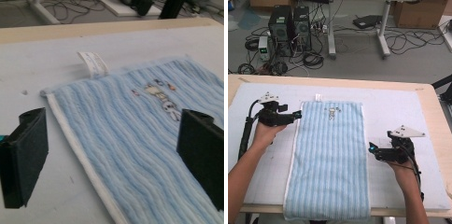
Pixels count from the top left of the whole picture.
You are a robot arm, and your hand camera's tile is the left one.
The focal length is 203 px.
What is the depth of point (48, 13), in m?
1.623
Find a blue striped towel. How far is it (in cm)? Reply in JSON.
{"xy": [138, 140], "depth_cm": 19.4}
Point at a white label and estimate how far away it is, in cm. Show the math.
Pixel: (94, 64)
Edges: (87, 52), (101, 76)
Apparent size = √((101 − 87)² + (76 − 52)²) = 28 px
Actual size ≈ 3.4 cm
Distance = focal length × actual size ÷ apparent size = 203 × 3.4 ÷ 28 = 24.6 cm
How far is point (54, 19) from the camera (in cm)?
159.2
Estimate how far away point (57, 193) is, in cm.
14.4
